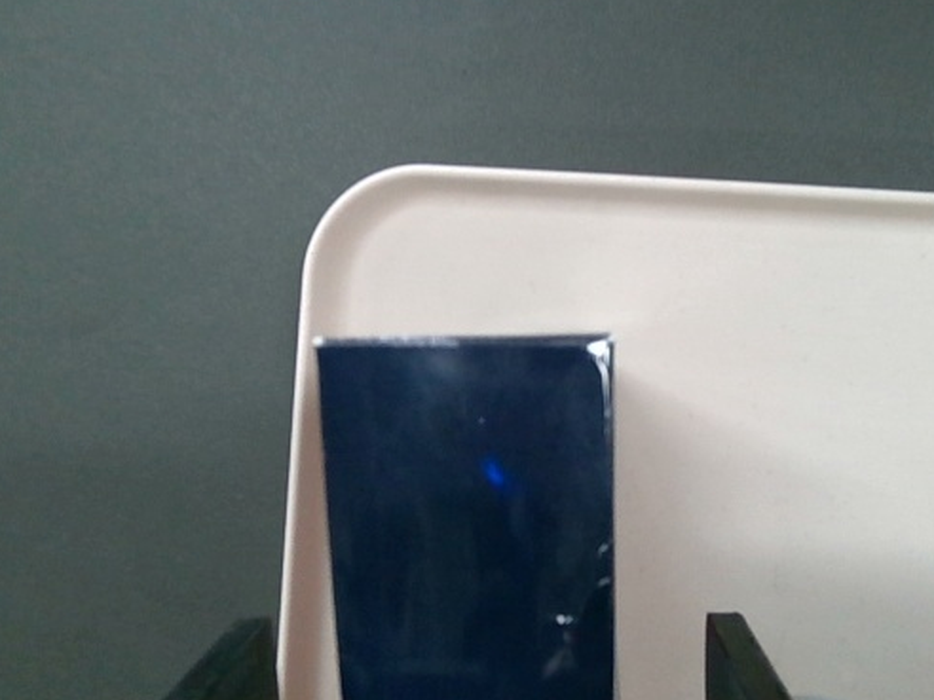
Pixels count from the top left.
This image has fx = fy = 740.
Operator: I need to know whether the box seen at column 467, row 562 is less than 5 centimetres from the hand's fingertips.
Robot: Yes
